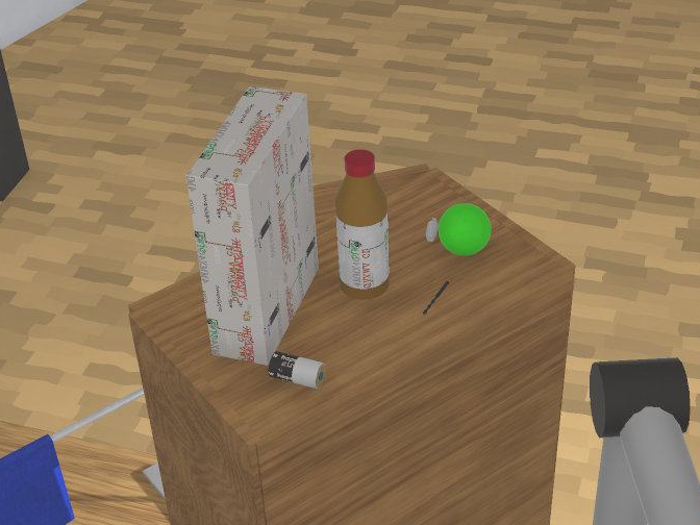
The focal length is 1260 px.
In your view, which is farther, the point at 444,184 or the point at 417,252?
the point at 444,184

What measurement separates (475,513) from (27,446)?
655mm

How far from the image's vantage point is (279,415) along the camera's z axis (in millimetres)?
1202

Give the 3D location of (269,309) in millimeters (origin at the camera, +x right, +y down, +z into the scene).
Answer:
(-79, 46, 1228)

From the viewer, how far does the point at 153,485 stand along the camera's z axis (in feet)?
6.67

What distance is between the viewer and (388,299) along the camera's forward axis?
1.32m

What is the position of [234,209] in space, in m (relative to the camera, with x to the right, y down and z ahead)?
(-0.104, -0.047, 1.135)

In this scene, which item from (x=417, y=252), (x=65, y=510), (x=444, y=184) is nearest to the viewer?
(x=417, y=252)

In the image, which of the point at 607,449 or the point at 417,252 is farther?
the point at 607,449

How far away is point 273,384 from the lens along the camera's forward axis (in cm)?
123.3

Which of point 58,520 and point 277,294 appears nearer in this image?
point 277,294

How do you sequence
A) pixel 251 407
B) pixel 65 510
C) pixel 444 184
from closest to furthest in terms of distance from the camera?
pixel 251 407 < pixel 444 184 < pixel 65 510

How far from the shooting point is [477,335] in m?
1.30

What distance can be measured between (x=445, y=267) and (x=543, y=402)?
0.715 feet

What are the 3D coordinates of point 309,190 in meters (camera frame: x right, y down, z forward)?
(-0.041, -0.074, 1.288)

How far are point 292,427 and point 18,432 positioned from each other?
1084 millimetres

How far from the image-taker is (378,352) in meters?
1.26

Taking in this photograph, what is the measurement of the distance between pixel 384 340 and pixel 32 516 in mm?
782

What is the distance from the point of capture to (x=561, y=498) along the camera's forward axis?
2.91 metres

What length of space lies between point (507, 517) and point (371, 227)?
1.564 ft

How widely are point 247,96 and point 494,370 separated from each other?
0.40 m

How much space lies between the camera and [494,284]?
4.384 feet

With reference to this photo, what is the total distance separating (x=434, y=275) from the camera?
1.35m
